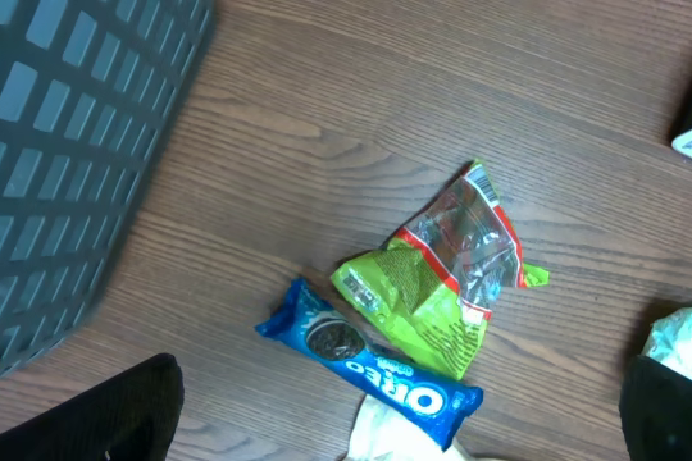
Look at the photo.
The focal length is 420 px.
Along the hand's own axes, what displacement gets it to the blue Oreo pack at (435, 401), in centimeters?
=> Right: 3.3 centimetres, down: 20.4 centimetres, forward: 17.5 centimetres
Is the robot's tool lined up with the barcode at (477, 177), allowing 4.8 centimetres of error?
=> No
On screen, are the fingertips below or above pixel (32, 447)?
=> Above
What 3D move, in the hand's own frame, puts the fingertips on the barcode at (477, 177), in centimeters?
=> Right: 7.0 centimetres, down: 4.3 centimetres, forward: 27.1 centimetres
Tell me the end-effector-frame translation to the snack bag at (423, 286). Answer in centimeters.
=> Right: 2.4 centimetres, down: 12.1 centimetres, forward: 22.1 centimetres
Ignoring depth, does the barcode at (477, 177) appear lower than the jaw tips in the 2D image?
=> No
